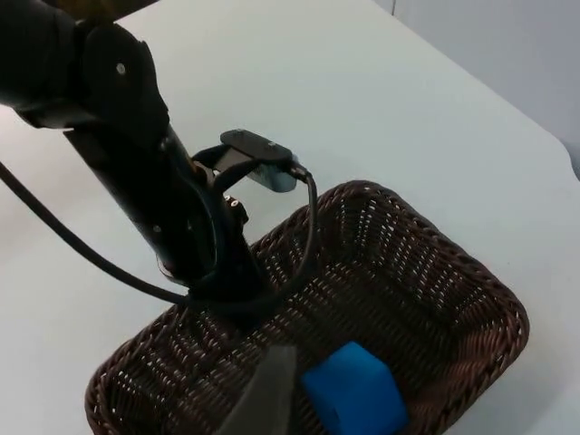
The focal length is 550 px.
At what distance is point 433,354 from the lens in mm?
466

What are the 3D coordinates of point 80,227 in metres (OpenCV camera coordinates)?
(-0.206, -0.005, 0.549)

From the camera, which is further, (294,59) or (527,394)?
(294,59)

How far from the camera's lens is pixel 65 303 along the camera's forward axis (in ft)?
1.66

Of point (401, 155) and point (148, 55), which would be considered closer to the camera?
point (148, 55)

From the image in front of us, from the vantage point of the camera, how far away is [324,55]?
26.36 inches

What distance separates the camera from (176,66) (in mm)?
665

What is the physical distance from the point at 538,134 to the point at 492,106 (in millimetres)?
59

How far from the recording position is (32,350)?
1.591ft

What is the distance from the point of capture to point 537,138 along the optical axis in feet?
1.96

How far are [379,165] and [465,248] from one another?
12.5 cm

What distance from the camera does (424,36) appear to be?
677 mm

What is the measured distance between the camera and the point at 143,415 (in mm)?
421

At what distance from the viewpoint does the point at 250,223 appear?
0.55 meters

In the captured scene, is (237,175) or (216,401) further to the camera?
(216,401)

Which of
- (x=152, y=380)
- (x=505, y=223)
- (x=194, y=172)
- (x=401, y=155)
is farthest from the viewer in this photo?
(x=401, y=155)

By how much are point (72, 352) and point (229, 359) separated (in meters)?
0.14

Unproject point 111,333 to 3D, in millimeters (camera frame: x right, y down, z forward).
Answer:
(-156, 89, 490)

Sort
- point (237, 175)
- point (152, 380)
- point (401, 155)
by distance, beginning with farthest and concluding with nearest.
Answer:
point (401, 155), point (152, 380), point (237, 175)

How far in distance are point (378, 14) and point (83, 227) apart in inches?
17.51

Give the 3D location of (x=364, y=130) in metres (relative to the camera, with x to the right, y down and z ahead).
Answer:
(0.083, -0.112, 0.608)

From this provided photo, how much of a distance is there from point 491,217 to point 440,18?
0.819ft

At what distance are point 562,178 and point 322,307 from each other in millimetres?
289
